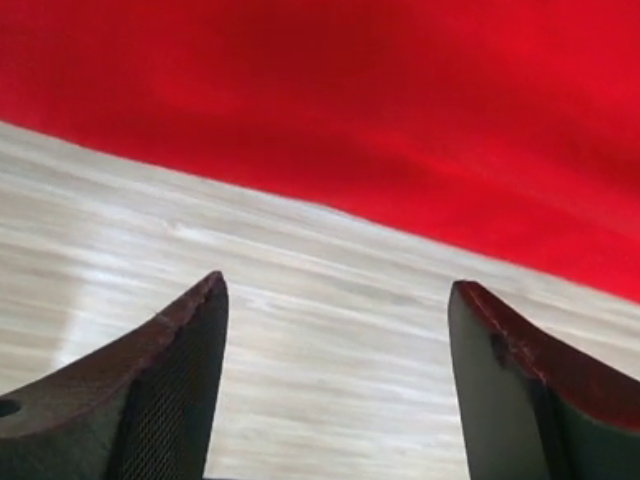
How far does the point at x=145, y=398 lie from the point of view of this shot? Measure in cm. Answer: around 9.0 cm
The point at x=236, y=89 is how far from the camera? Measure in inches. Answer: around 6.4 in
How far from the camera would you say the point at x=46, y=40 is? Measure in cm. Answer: around 14.6 cm
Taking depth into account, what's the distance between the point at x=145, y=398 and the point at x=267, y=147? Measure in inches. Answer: around 3.8 in
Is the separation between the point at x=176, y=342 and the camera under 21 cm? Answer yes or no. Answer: yes
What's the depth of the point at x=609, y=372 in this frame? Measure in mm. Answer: around 90 mm
